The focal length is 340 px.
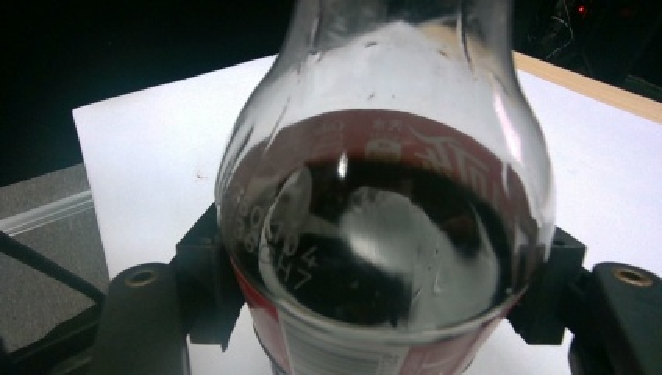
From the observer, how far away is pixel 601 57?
1214 millimetres

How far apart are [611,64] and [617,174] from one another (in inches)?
48.84

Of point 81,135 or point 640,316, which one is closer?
point 640,316

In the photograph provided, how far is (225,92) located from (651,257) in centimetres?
42.2

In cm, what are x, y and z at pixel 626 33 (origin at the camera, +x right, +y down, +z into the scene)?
(99.9, -51.7, 113.8)

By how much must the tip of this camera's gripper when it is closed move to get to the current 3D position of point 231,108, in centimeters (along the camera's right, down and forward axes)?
(-12.0, -9.5, 27.1)

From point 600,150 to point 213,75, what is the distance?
440 mm

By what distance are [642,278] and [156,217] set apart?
28.4 cm

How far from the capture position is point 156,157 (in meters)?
0.324

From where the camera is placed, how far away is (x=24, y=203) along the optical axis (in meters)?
1.175

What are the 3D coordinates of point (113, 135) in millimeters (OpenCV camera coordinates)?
(-227, -54, 352)

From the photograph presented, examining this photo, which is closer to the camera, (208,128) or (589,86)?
(208,128)

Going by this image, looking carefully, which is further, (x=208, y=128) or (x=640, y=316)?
(x=208, y=128)

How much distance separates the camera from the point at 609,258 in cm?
23.3

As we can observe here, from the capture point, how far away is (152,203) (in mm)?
280

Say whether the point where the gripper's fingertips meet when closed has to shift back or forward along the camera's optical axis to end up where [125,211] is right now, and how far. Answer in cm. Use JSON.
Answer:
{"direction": "forward", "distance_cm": 16.3}

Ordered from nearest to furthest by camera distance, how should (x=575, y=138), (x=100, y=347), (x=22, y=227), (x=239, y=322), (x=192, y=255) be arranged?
(x=100, y=347) < (x=192, y=255) < (x=239, y=322) < (x=575, y=138) < (x=22, y=227)

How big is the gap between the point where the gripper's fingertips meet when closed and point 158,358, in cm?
7.3

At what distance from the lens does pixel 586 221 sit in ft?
0.845

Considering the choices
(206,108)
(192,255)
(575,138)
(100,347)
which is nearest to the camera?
(100,347)

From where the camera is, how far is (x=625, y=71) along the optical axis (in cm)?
116.3

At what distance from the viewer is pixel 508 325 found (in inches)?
7.91

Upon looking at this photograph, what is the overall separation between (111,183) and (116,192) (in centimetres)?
1.4

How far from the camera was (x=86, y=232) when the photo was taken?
1073 mm

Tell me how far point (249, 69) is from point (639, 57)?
53.10 inches

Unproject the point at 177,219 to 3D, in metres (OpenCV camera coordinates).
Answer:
(-0.121, 0.026, 0.267)

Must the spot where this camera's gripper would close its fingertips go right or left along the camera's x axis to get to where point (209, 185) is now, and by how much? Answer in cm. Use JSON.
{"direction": "left", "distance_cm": 11.3}
